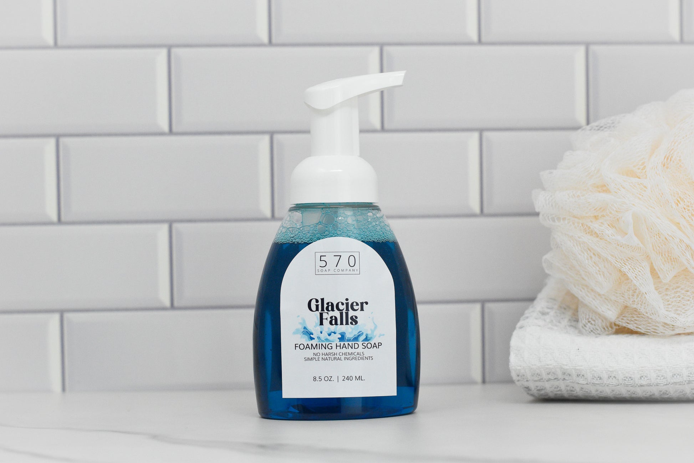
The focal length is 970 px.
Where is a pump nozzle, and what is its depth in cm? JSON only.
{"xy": [338, 143], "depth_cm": 47.1}
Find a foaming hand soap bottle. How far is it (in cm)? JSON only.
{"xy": [336, 283], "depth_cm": 45.6}
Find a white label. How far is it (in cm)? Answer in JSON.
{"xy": [338, 322], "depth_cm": 45.5}
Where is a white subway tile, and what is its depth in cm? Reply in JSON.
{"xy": [164, 177], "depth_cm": 58.2}
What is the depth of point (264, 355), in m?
0.466
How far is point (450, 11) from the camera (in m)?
0.587
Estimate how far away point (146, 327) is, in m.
0.579
